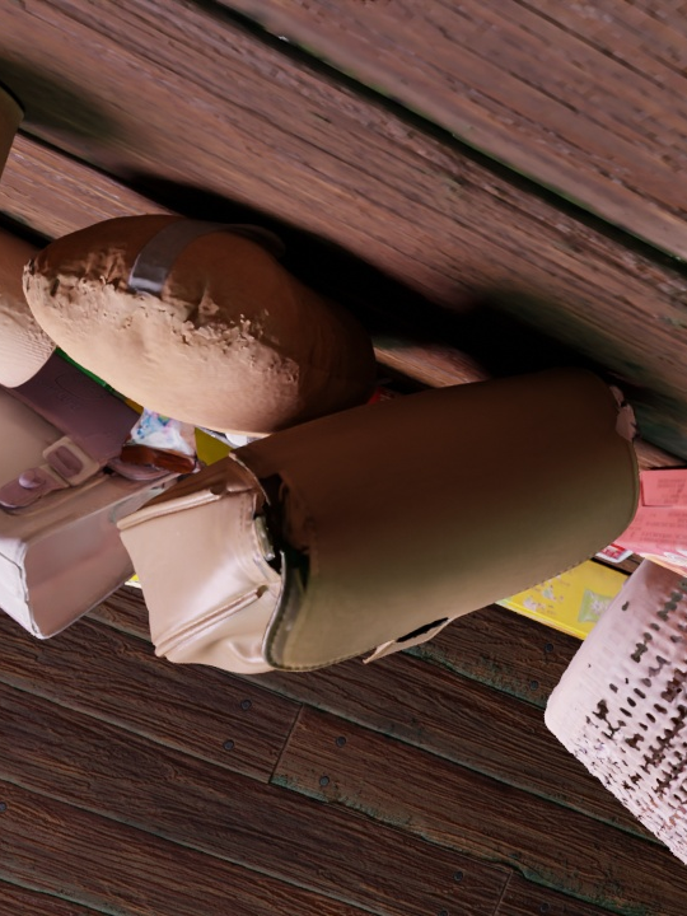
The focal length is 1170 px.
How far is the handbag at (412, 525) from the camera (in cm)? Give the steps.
Opposite edges: (144, 604), (633, 448)
Actual size ~ 21.1 cm
Size in pixels = sqrt((633 - 144)**2 + (604 - 448)**2) = 513 px
Distance = focal length * actual size / size in pixels = 1170 * 21.1 / 513 = 48.1 cm
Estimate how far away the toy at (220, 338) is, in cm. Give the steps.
Opposite edges: (23, 294), (373, 352)
Actual size ~ 16.5 cm
Size in pixels = sqrt((373 - 23)**2 + (352 - 294)**2) = 355 px
Distance = focal length * actual size / size in pixels = 1170 * 16.5 / 355 = 54.4 cm
